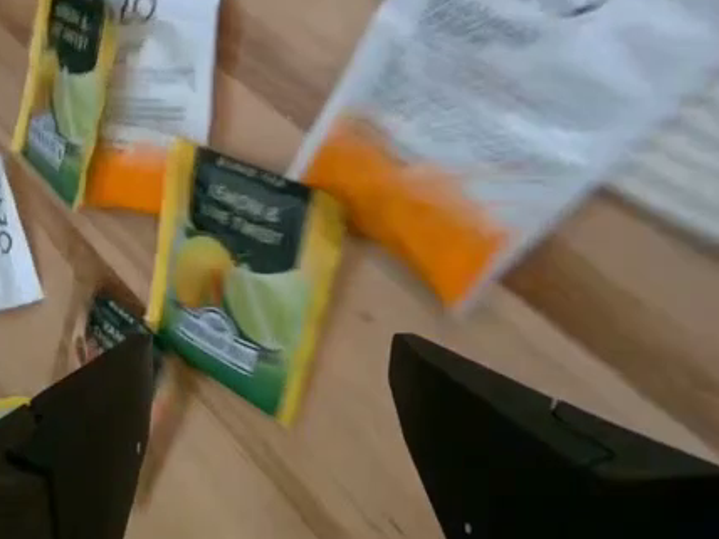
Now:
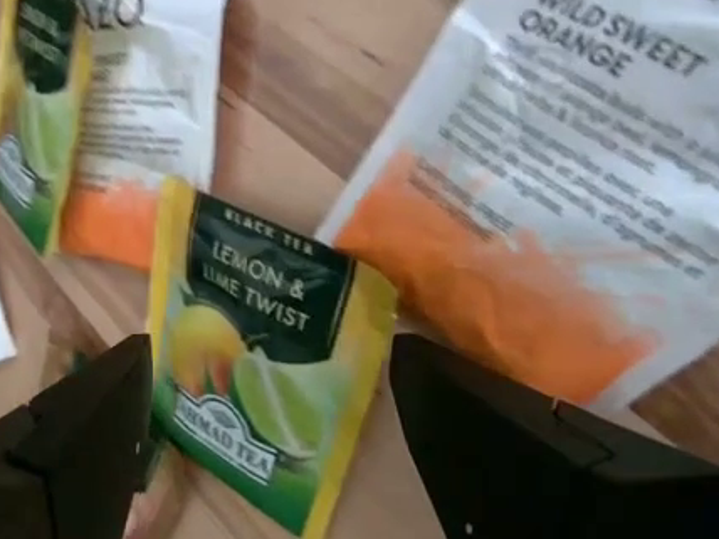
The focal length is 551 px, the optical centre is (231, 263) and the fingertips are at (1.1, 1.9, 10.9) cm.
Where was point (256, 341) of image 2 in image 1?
[242, 258]
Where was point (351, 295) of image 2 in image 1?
[312, 216]
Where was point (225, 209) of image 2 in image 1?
[219, 158]
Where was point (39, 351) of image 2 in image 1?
[65, 293]
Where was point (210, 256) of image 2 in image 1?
[208, 195]
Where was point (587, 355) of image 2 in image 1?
[470, 246]
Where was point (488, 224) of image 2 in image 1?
[403, 157]
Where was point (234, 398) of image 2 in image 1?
[225, 307]
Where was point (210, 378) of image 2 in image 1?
[206, 292]
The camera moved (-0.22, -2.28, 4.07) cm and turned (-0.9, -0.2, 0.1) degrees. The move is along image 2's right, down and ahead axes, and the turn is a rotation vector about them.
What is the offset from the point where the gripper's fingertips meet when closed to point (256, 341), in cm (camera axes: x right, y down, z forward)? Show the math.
Match in image 1: (242, 258)
Lens distortion: small
Corrected for the turn = (242, 258) rotated by (0.9, 0.2, -0.1) degrees = (244, 249)
Shift in y = 249 - 341 = -92 px
Pixels from centre = 249 - 263 = -14 px
Depth = (focal length * move down - pixels from centre * move ahead) / shift = (551 * (-2.28) - (-14) * 4.07) / (-92) = (-1256.28 - (-56.98)) / (-92) = -1199.3 / (-92) = 13.0 cm
Right of the camera = (x - centre x) * depth / focal length = (256 - 231) * 13.0 / 551 = 0.6 cm
Down from the camera = (y - centre y) * depth / focal length = (341 - 263) * 13.0 / 551 = 1.8 cm
From the fingertips = (right, down, depth) - fingertips = (0.6, 1.8, 13.0) - (1.1, 1.9, 10.9) = (-0.5, -0.1, 2.1) cm
Between the fingers? no
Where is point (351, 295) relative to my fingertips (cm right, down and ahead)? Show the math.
Match in image 1: (312, 216)
Lens distortion: small
Corrected for the turn = (312, 216) rotated by (0.9, 0.2, -0.1) degrees = (314, 207)
Shift in y = 207 - 295 = -88 px
Pixels from centre = 207 - 263 = -56 px
Depth = (focal length * move down - pixels from centre * move ahead) / shift = (551 * (-2.28) - (-56) * 4.07) / (-88) = (-1256.28 - (-227.92)) / (-88) = -1028.36 / (-88) = 11.7 cm
Right of the camera = (x - centre x) * depth / focal length = (351 - 231) * 11.7 / 551 = 2.5 cm
Down from the camera = (y - centre y) * depth / focal length = (295 - 263) * 11.7 / 551 = 0.7 cm
From the fingertips = (right, down, depth) - fingertips = (2.5, 0.7, 11.7) - (1.1, 1.9, 10.9) = (1.4, -1.2, 0.8) cm
Between the fingers? maybe
